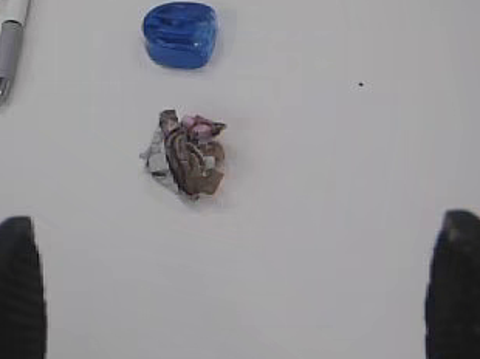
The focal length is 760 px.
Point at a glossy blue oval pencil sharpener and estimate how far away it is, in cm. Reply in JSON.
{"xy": [180, 28], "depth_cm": 42.1}
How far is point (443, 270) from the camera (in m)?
0.110
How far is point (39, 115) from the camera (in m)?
0.407
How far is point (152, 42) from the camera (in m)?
0.414
